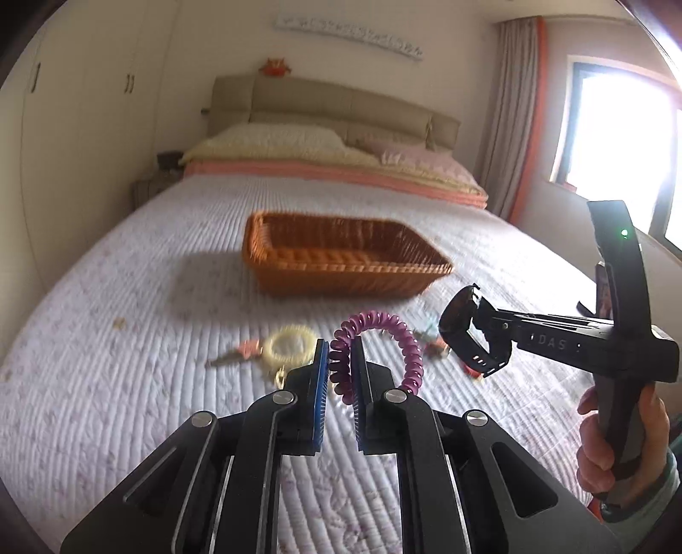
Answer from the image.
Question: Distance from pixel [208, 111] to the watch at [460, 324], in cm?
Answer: About 206.3 cm, straight-line.

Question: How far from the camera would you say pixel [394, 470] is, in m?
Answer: About 0.160 m.

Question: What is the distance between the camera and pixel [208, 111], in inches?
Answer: Roughly 56.3 in from the viewpoint.

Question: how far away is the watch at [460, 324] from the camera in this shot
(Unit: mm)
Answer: Depth: 182 mm.

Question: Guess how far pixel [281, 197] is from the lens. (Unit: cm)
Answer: Pixel [281, 197] sits about 77.3 cm away.

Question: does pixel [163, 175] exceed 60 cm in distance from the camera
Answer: yes

